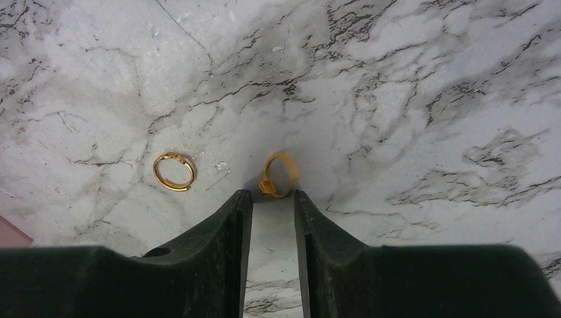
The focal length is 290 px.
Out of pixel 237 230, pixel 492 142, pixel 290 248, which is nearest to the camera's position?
pixel 237 230

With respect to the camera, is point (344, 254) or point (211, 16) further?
point (211, 16)

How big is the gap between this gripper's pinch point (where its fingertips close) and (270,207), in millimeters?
9

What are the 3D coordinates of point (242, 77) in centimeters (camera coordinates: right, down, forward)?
(-1.7, -3.6, 12.6)

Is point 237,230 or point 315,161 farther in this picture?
point 315,161

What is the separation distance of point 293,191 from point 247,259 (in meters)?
0.041

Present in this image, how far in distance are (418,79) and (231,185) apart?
0.334 ft

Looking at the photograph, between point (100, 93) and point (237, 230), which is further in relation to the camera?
point (100, 93)

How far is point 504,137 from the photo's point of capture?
13.1 centimetres

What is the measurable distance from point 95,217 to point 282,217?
10.9 centimetres

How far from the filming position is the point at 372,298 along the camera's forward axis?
31 millimetres

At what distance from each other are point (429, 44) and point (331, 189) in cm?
7.8

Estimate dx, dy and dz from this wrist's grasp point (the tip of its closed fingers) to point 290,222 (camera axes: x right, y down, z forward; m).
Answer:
(0.010, 0.015, 0.010)

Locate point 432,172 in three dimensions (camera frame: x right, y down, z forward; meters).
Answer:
(0.074, 0.006, 0.141)

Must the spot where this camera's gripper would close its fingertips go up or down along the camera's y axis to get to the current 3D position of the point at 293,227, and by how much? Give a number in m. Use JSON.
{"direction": "down", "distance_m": 0.018}

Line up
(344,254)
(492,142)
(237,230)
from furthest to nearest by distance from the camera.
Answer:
(492,142)
(237,230)
(344,254)

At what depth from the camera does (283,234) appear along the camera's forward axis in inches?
6.41

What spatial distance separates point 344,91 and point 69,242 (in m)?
0.185

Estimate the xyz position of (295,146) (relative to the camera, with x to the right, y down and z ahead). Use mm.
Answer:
(6, -7, 139)

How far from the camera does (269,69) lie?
0.407 ft

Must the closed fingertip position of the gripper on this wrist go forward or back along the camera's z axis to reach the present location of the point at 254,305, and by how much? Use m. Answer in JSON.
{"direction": "forward", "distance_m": 0.041}

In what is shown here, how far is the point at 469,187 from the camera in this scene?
0.470 feet

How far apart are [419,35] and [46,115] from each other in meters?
0.175

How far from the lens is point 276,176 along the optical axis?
14.7 centimetres

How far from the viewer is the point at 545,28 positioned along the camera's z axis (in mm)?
111

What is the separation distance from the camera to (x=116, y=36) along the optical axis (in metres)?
0.122

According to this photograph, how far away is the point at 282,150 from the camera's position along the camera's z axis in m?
0.140
